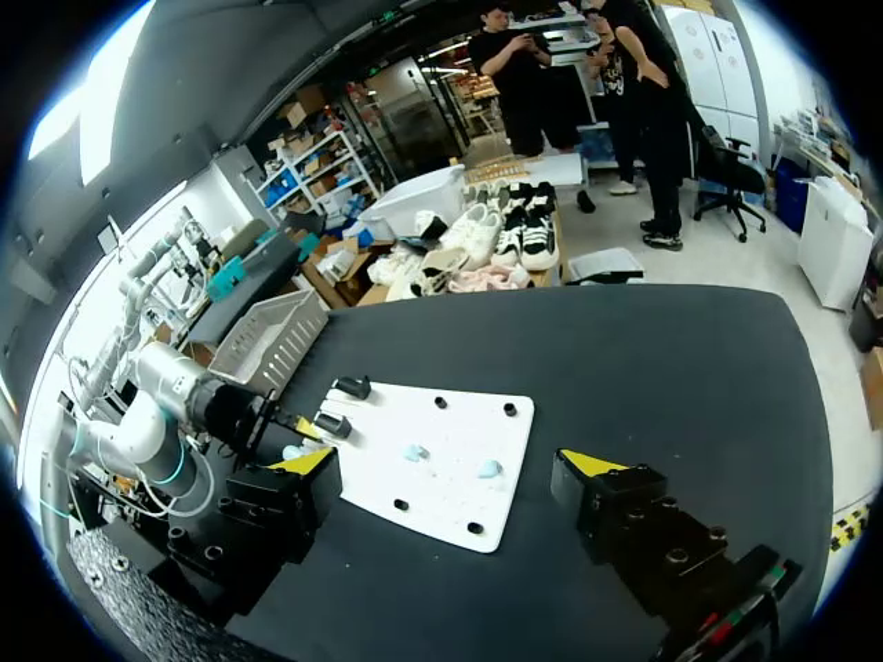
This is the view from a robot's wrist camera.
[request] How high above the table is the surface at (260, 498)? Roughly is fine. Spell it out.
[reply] twenty-two centimetres
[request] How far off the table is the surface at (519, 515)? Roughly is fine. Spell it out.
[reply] zero centimetres
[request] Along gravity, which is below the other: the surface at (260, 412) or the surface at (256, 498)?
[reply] the surface at (260, 412)
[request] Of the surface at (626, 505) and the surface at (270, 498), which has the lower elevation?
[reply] the surface at (626, 505)
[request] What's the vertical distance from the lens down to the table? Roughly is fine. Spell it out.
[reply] twenty-seven centimetres
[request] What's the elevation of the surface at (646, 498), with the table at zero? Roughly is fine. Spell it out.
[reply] eighteen centimetres
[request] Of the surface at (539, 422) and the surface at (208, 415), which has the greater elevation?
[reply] the surface at (208, 415)
